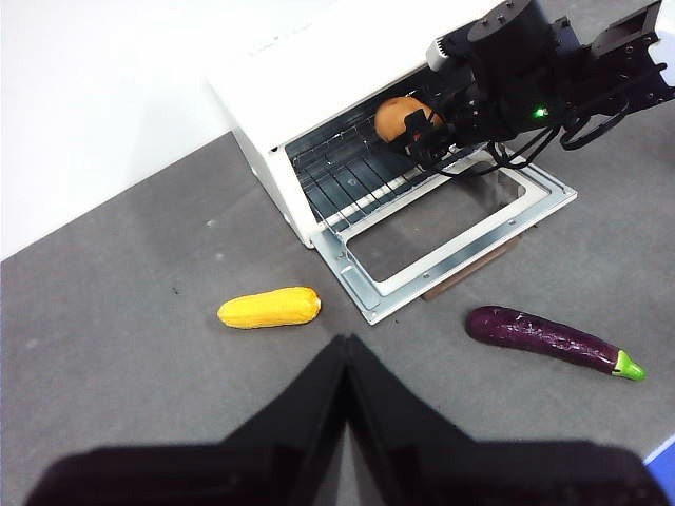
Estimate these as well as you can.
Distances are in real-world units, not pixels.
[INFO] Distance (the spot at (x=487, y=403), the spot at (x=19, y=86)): 72.6 cm.
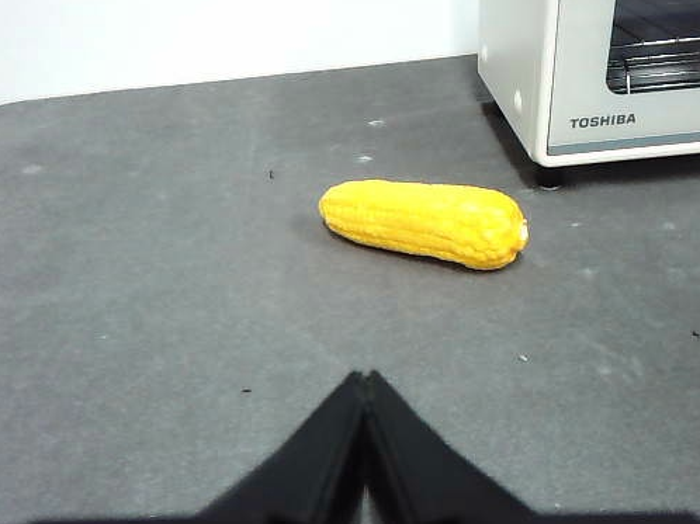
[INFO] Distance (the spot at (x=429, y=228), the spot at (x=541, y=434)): 13.5 cm.
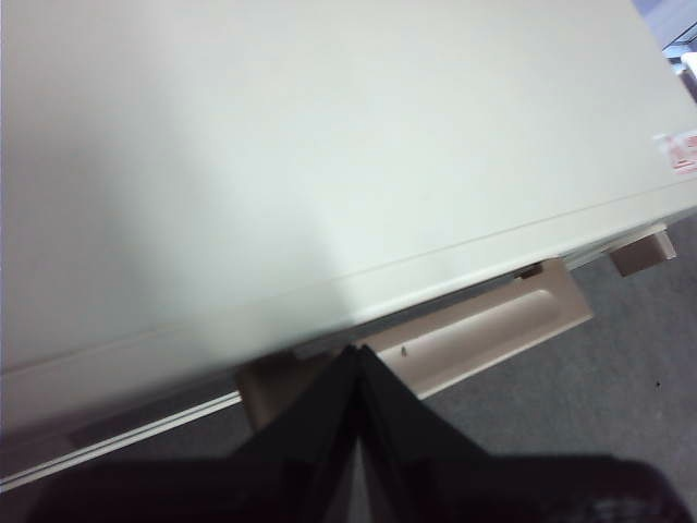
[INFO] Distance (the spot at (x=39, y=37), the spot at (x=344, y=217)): 9.0 cm.
